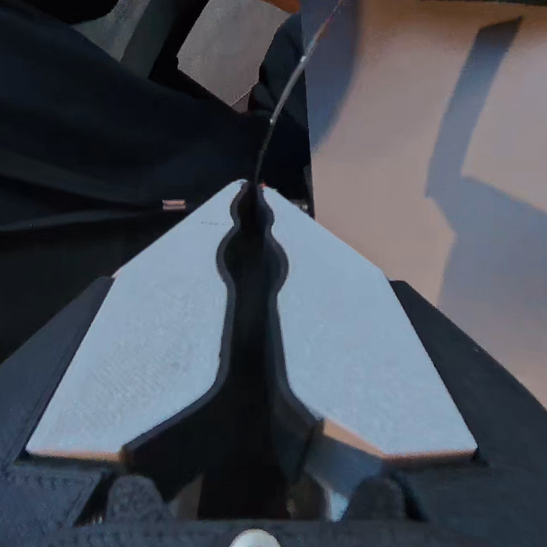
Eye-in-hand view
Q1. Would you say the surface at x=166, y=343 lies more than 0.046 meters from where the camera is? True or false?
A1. true

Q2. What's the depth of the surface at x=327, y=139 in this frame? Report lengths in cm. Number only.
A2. 28.2

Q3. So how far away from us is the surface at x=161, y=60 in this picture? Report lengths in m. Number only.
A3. 0.493

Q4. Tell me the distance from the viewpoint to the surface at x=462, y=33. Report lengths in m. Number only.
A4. 0.216

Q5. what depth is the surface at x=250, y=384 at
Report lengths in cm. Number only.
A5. 32.1

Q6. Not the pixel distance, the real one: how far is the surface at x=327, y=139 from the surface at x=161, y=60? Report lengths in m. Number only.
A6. 0.303

